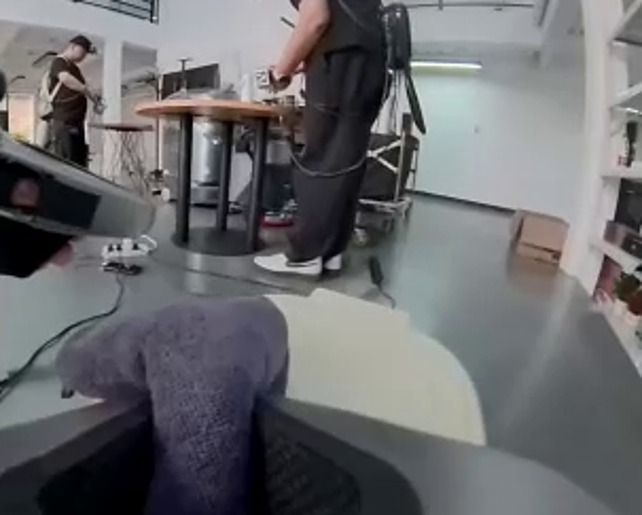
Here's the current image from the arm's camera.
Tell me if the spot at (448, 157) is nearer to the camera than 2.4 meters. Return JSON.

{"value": false}

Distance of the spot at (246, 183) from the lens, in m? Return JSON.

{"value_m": 2.33}

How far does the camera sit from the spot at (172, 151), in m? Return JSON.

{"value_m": 2.59}

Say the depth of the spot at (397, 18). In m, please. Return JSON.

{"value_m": 1.14}

